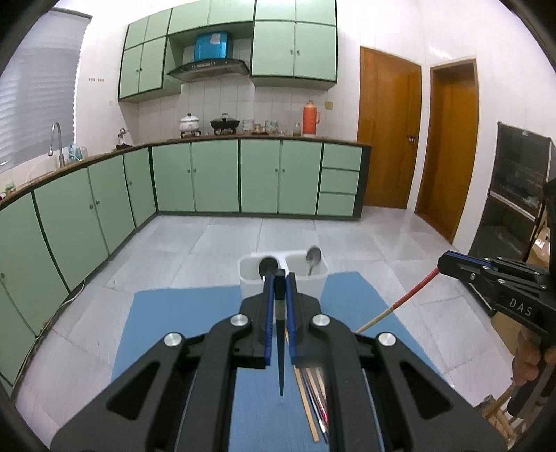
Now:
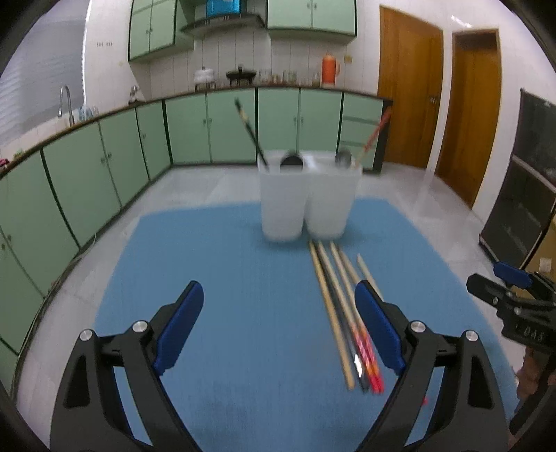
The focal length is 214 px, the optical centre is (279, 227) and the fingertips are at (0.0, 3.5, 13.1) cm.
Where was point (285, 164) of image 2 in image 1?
[262, 263]
